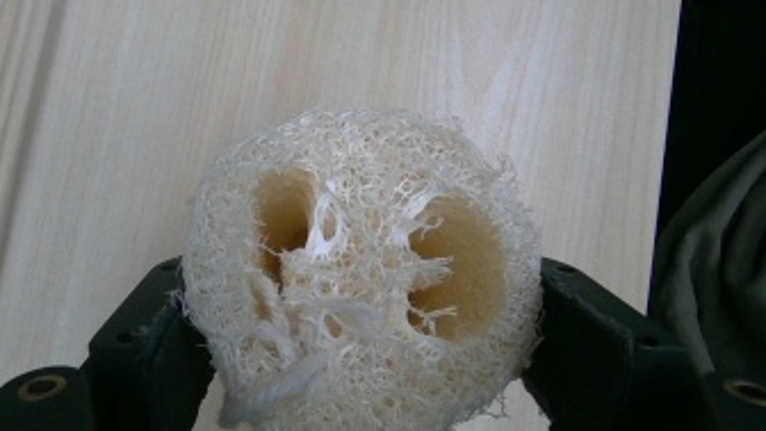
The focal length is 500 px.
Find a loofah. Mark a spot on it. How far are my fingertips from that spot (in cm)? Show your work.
Where the fingertips would meet: pixel (359, 288), depth ≈ 11.4 cm
Loofah: pixel (361, 251), depth ≈ 7.9 cm
Forward = object depth − fingertip depth = 7.9 − 11.4 = -3.5 cm
Right of the fingertips ≈ -0.3 cm
Down from the fingertips ≈ -0.8 cm
Straight-line distance = √(forward² + right² + down²) = √((-3.5)² + (-0.3)² + (-0.8)²) = 3.6 cm
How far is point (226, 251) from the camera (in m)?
0.080
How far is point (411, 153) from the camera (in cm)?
8.3
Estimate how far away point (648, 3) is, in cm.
17.5
